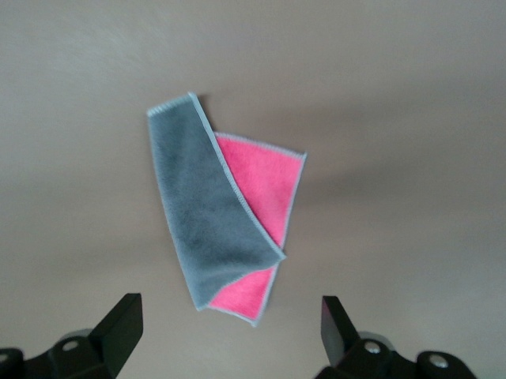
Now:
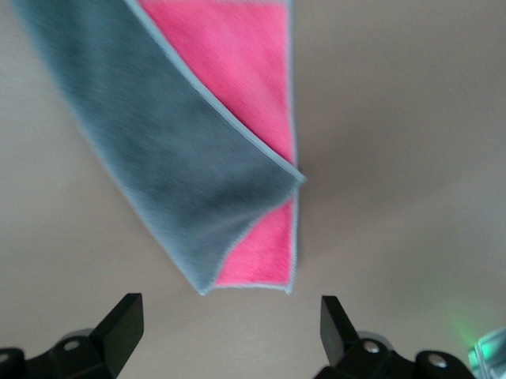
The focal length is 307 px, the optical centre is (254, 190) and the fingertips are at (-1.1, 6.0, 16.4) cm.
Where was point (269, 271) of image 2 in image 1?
[245, 307]
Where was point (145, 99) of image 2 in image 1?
[203, 191]
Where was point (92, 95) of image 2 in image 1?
[175, 185]
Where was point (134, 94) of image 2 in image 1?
[198, 187]
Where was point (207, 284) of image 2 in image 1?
[203, 304]
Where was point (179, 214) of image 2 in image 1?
[201, 259]
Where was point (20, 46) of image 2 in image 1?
[144, 150]
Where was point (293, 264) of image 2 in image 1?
[262, 308]
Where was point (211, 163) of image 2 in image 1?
[229, 233]
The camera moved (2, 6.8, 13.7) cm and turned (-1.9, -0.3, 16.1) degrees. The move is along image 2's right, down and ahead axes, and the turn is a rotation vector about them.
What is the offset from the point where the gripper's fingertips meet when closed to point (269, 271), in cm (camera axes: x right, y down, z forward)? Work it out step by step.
Same point in image 1: (245, 307)
Lens distortion: small, but the parallax is too slight for a reliable depth
Estimated depth ≈ 27.9 cm
Right of the camera = (x − centre x) × depth / focal length = (269 − 254) × 27.9 / 307 = 1.4 cm
Down from the camera = (y − centre y) × depth / focal length = (271 − 190) × 27.9 / 307 = 7.4 cm
Offset = (right, down, depth) − fingertips = (1.4, 7.4, 27.9) − (-1.1, 6.0, 16.4) = (2.5, 1.4, 11.5) cm
Would closing now pinch that exact spot? no
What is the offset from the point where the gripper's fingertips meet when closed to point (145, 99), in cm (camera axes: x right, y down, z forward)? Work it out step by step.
Same point in image 1: (203, 191)
Lens distortion: small
Corrected for the turn = (203, 191) rotated by (1.9, 0.3, -16.1) degrees = (206, 195)
Parallax in y = 195 − 99 = 96 px
Pixels from centre = 195 − 190 = 5 px
Depth = (focal length × move down − pixels from centre × move ahead) / parallax = (307 × 6.8 − 5 × 13.7) / 96 = (2087.6 − 68.5) / 96 = 2019.1 / 96 = 21.0 cm
Right of the camera = (x − centre x) × depth / focal length = (145 − 254) × 21.0 / 307 = -7.5 cm
Down from the camera = (y − centre y) × depth / focal length = (99 − 190) × 21.0 / 307 = -6.2 cm
Offset = (right, down, depth) − fingertips = (-7.5, -6.2, 21.0) − (-1.1, 6.0, 16.4) = (-6.4, -12.2, 4.6) cm
Would closing now pinch that exact spot? no
